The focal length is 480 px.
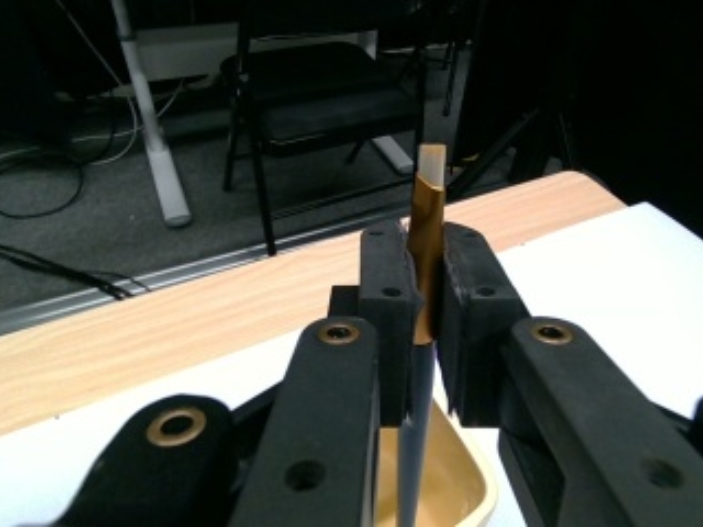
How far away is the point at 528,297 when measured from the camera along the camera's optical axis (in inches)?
16.12

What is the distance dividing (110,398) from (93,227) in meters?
1.173

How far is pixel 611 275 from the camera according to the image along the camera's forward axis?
43.2 centimetres

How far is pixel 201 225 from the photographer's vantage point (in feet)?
4.525

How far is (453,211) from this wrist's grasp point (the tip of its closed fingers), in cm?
42.5

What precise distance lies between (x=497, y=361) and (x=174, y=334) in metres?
0.358

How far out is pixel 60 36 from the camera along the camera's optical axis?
1.447 m

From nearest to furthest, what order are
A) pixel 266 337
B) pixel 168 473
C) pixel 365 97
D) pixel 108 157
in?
pixel 168 473, pixel 266 337, pixel 365 97, pixel 108 157

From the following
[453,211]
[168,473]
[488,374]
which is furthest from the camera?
[453,211]

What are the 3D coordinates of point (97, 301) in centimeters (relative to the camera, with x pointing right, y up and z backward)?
(-60.8, -9.3, -118.9)

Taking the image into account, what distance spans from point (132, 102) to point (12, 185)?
0.513 m

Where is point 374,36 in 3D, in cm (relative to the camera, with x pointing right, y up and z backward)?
(6.9, 66.8, -138.8)

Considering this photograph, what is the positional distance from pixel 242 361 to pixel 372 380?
309 mm

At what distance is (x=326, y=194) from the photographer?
148.4 cm

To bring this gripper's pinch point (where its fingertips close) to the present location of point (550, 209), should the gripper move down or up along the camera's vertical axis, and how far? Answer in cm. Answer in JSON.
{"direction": "up", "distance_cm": 6.8}

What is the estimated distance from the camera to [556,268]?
17.11 inches

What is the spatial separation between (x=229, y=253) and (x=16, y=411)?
972mm

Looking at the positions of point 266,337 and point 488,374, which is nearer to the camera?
point 488,374

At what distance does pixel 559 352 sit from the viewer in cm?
6.8

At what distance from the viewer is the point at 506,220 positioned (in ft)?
1.679

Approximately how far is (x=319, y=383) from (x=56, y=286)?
1.358 m

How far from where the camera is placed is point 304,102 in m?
1.067

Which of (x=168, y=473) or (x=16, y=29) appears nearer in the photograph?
(x=168, y=473)

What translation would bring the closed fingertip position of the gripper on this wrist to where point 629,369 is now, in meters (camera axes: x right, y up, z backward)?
(0.203, -0.079, -0.251)

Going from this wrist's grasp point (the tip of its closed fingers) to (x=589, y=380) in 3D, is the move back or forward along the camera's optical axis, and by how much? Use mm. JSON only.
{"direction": "back", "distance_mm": 50}

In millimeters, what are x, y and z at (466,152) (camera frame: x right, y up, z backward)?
(373, 358, -1510)
